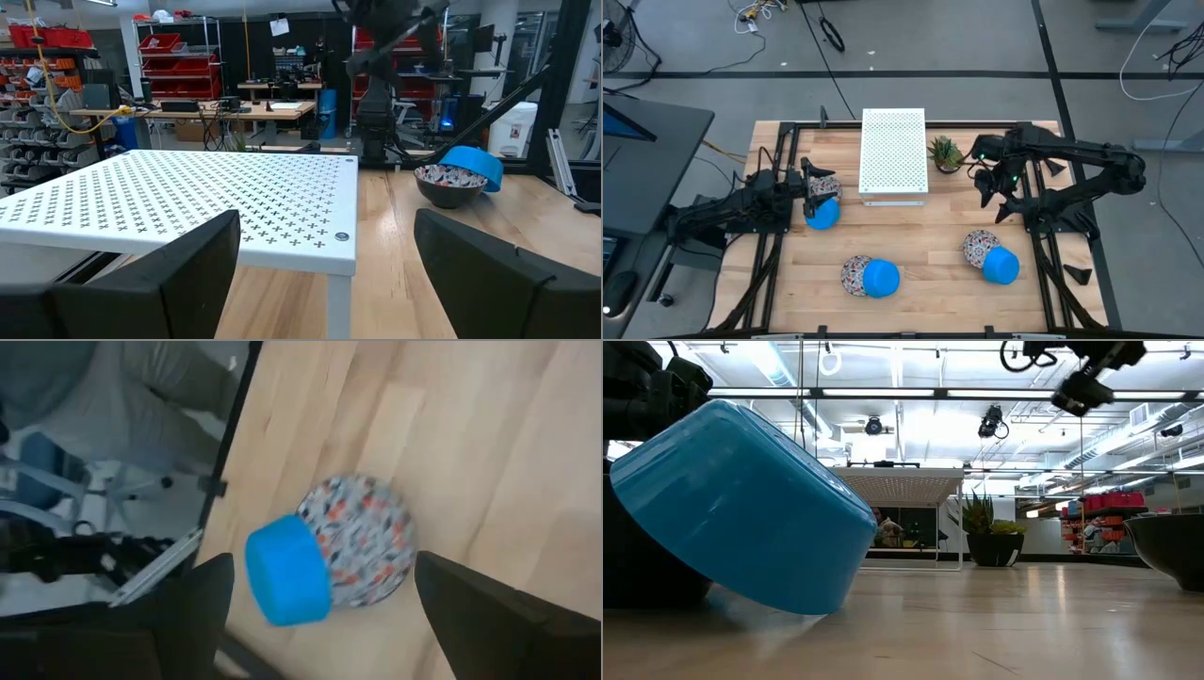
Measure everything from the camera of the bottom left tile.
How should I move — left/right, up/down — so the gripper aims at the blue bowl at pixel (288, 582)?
left by 19 millimetres; down by 97 millimetres
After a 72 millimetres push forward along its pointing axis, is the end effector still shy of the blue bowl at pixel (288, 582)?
yes
